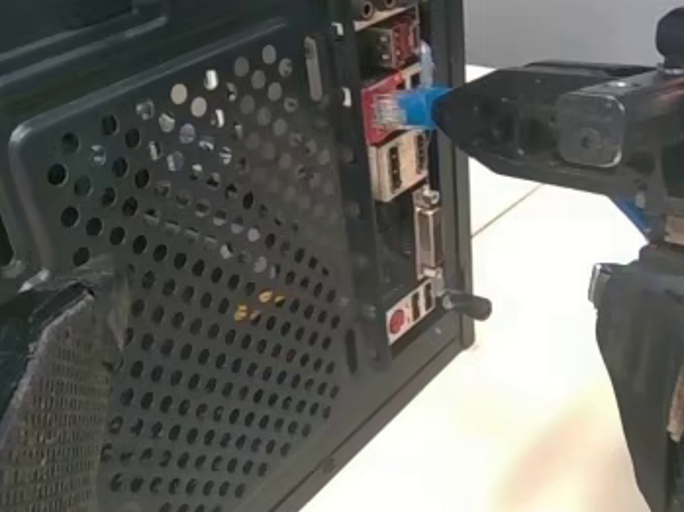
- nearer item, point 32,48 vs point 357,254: point 32,48
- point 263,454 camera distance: 10 inches
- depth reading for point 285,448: 10 inches
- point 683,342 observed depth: 3 inches
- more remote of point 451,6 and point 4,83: point 451,6
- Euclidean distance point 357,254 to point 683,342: 7 inches
